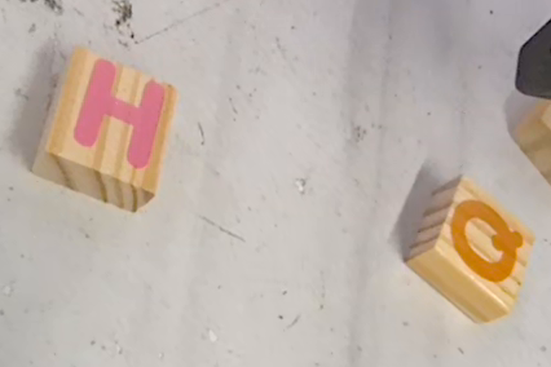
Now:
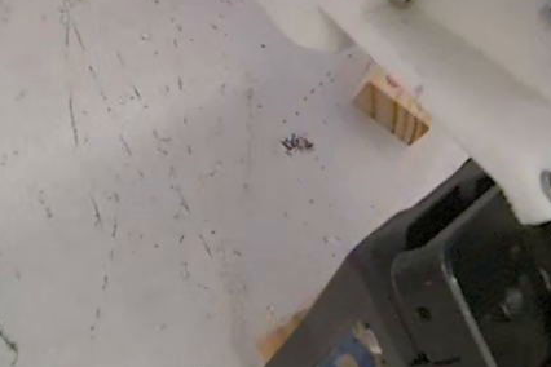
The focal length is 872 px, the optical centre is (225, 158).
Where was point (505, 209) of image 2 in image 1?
moved
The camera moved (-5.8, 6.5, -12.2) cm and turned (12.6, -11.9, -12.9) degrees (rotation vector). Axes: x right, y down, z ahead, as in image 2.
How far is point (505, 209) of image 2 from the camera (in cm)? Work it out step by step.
In image 1: it moved, so can't triangulate
Depth by eye ≈ 17.2 cm
